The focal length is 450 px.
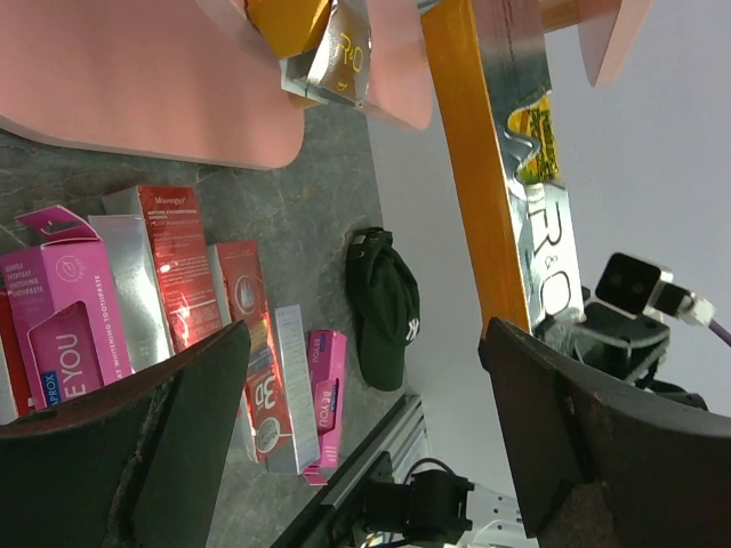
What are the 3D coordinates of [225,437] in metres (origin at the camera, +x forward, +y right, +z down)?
(0.126, -0.042, 0.046)

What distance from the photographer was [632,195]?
0.726m

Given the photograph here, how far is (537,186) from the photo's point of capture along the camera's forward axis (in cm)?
23.0

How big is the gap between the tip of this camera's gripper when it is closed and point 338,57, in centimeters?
11.9

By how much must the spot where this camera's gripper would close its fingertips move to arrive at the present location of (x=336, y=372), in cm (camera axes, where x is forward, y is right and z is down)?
(40.1, -4.2, 10.0)

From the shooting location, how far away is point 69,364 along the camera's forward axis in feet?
0.759

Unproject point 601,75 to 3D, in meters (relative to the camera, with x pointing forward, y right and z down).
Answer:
(0.330, 0.171, -0.149)

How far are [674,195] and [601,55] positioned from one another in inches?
20.31

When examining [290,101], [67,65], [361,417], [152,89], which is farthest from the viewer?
[361,417]

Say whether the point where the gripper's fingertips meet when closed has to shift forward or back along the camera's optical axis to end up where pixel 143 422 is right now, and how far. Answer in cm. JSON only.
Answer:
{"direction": "back", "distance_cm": 6.9}

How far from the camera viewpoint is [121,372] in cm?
24.2

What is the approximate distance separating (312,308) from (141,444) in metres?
0.500

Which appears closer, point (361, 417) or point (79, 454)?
point (79, 454)

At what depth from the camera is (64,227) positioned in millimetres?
237

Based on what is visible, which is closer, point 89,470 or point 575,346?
point 89,470

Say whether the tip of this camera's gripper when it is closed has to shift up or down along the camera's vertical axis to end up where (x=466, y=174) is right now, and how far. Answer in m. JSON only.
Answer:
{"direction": "up", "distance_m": 0.069}

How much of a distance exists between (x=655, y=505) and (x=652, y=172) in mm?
792

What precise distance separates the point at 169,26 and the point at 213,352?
1.189 feet

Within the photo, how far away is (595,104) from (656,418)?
0.793m

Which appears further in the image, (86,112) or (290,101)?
(290,101)

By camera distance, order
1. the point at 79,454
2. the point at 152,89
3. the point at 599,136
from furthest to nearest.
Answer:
the point at 599,136, the point at 152,89, the point at 79,454

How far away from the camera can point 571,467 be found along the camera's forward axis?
87 millimetres

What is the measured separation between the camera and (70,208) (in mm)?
304

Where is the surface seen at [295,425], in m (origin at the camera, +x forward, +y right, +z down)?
(0.447, -0.077, 0.150)

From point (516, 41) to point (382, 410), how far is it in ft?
2.069

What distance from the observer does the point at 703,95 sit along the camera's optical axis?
0.671m

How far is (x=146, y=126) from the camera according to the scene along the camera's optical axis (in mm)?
337
